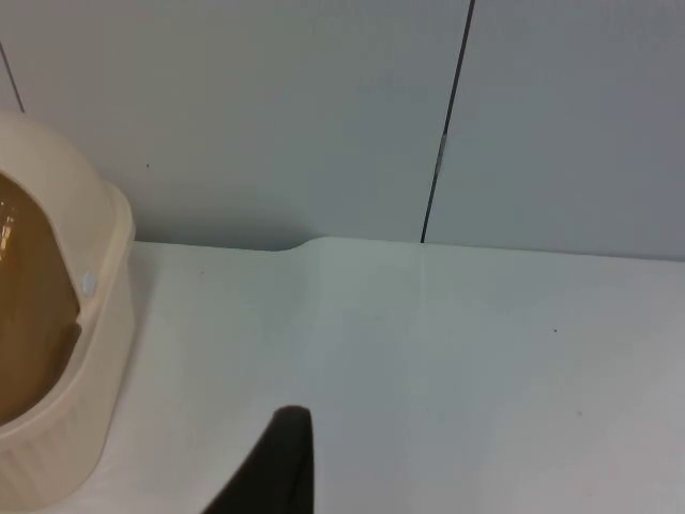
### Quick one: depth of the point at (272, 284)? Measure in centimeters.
68.4 centimeters

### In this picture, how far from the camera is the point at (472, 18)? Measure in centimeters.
53.9 centimeters

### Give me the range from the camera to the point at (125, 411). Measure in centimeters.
56.7 centimeters

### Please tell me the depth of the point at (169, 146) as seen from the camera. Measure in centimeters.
65.3 centimeters

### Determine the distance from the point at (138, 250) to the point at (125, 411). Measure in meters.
0.206 meters

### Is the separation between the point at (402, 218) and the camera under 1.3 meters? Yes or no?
yes

